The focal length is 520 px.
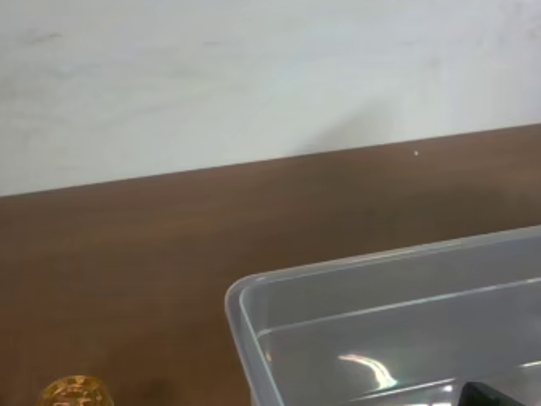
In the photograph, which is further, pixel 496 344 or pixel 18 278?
pixel 18 278

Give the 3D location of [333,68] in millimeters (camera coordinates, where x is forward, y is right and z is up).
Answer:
(632, 71, 157)

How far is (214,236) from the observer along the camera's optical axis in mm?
491

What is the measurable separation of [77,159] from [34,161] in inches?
1.90

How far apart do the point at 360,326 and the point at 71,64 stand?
0.422 meters

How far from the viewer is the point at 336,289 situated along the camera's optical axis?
0.271 meters

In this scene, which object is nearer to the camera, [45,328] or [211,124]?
[45,328]

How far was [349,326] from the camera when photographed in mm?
284

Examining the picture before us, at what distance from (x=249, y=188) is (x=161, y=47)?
0.180 meters

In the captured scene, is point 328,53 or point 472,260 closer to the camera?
point 472,260

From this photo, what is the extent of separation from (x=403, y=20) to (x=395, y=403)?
46.7 centimetres

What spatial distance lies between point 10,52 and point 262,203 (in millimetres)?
305

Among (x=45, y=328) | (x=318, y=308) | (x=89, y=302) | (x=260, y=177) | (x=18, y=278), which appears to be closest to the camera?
(x=318, y=308)

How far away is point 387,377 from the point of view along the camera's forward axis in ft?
1.019

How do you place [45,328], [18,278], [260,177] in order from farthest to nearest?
1. [260,177]
2. [18,278]
3. [45,328]

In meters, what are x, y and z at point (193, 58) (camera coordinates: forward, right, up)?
(0.578, -0.086, 0.159)

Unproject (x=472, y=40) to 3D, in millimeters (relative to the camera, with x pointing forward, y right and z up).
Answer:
(672, 241, 195)

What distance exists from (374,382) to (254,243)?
7.80 inches

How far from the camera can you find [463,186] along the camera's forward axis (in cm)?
58.0

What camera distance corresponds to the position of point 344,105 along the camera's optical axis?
0.656m

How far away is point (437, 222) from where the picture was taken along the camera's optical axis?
1.679ft

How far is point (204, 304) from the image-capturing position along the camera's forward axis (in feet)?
1.300

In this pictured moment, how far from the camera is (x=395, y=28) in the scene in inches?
25.02
